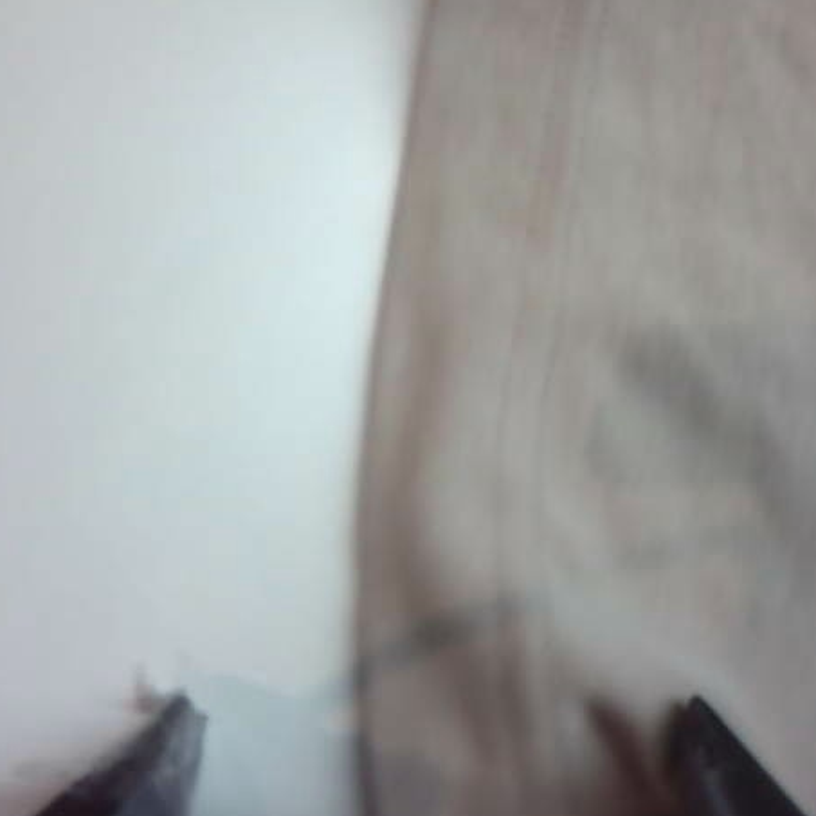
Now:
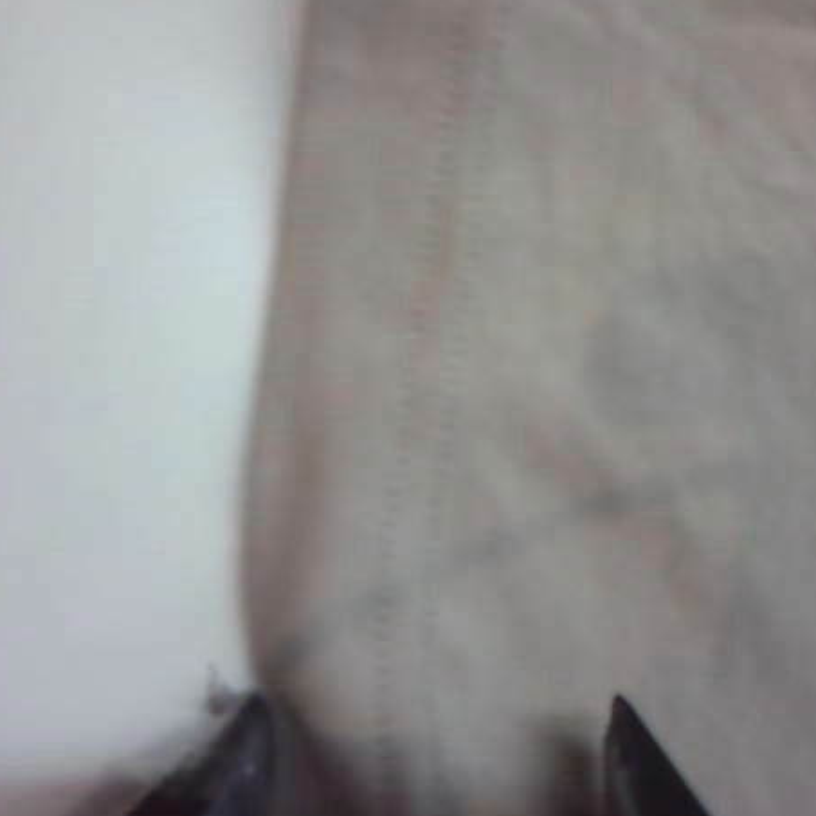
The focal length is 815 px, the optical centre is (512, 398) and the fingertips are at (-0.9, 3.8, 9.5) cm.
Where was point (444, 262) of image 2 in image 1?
[556, 176]
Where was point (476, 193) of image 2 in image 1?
[586, 113]
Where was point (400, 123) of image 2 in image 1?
[520, 46]
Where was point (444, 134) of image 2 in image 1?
[559, 57]
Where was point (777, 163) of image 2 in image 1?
out of view
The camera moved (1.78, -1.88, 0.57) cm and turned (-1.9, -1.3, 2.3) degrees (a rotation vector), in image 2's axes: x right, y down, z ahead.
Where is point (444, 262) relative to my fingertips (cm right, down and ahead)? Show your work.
Match in image 1: (556, 176)
Lens distortion: small
With the camera's turn undone = (556, 176) rotated by (1.9, 1.3, -2.3) degrees = (565, 144)
Shift in x = 565 - 444 = 121 px
Pixels from centre = 565 - 512 = 53 px
Depth = (focal length * move right - pixels from centre * move ahead) / shift = (815 * 1.78 - 53 * 0.57) / 121 = (1450.7 - 30.21) / 121 = 1420.49 / 121 = 11.7 cm
Right of the camera = (x - centre x) * depth / focal length = (444 - 512) * 11.7 / 815 = -1.0 cm
Down from the camera = (y - centre y) * depth / focal length = (262 - 398) * 11.7 / 815 = -2.0 cm
Offset = (right, down, depth) - fingertips = (-1.0, -2.0, 11.7) - (-0.9, 3.8, 9.5) = (-0.1, -5.8, 2.2) cm
If I closed now, would that point be between the fingertips? no
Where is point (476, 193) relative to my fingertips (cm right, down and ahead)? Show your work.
Match in image 1: (586, 113)
Lens distortion: small
With the camera's turn undone = (586, 113) rotated by (1.9, 1.3, -2.3) degrees = (593, 78)
Shift in x = 593 - 476 = 117 px
Pixels from centre = 593 - 512 = 81 px
Depth = (focal length * move right - pixels from centre * move ahead) / shift = (815 * 1.78 - 81 * 0.57) / 117 = (1450.7 - 46.17) / 117 = 1404.53 / 117 = 12.0 cm
Right of the camera = (x - centre x) * depth / focal length = (476 - 512) * 12.0 / 815 = -0.5 cm
Down from the camera = (y - centre y) * depth / focal length = (193 - 398) * 12.0 / 815 = -3.0 cm
Offset = (right, down, depth) - fingertips = (-0.5, -3.0, 12.0) - (-0.9, 3.8, 9.5) = (0.4, -6.8, 2.5) cm
If I closed now, would that point be between the fingertips? no
